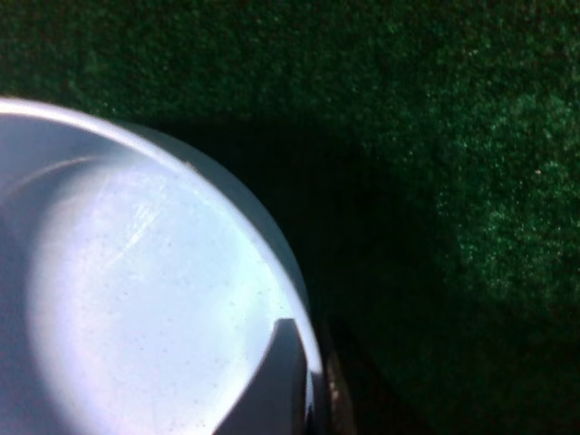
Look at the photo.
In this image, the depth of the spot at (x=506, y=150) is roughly 14.0 cm.
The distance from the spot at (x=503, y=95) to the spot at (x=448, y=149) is 1.8 cm.
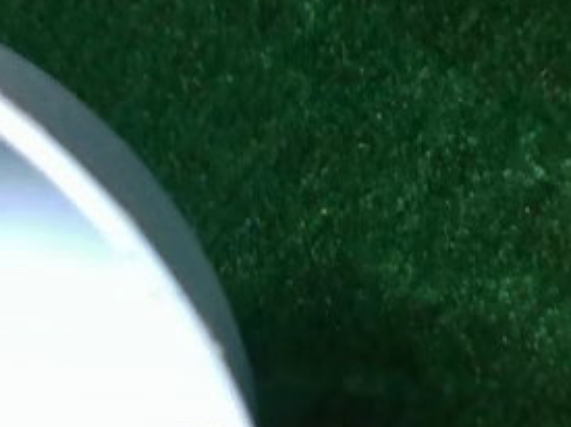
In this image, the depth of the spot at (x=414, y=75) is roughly 28.8 cm.
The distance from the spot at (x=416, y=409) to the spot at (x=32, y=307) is 16.8 cm.
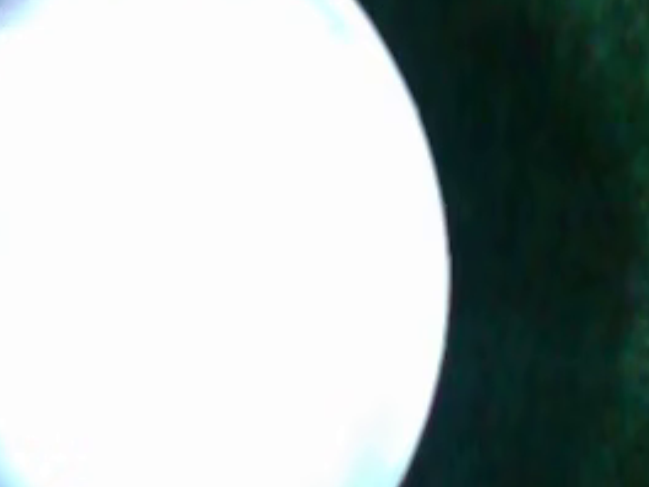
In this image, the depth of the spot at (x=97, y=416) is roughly 24.1 cm.
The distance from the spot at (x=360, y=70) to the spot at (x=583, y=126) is 6.1 cm.
